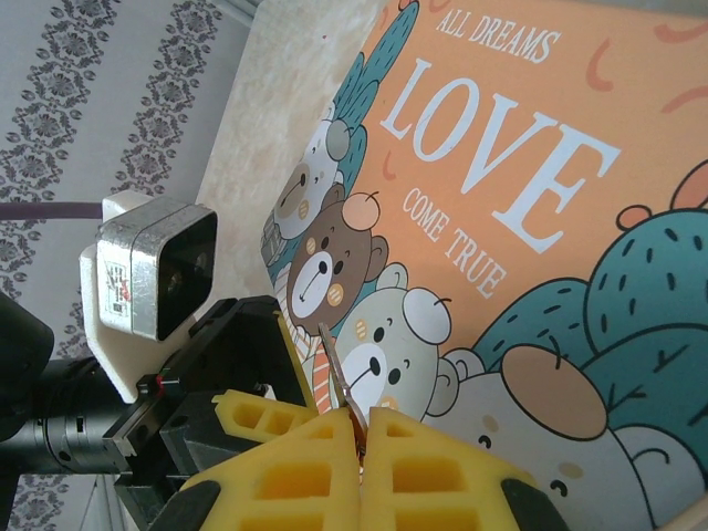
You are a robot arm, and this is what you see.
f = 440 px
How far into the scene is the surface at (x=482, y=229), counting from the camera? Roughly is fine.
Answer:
10 cm
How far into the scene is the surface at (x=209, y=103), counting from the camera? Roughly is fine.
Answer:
70 cm
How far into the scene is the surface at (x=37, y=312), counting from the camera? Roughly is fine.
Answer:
60 cm
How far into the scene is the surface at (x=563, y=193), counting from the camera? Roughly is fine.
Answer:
9 cm
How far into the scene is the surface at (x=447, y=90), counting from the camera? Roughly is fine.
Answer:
13 cm
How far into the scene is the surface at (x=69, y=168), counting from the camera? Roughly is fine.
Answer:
61 cm
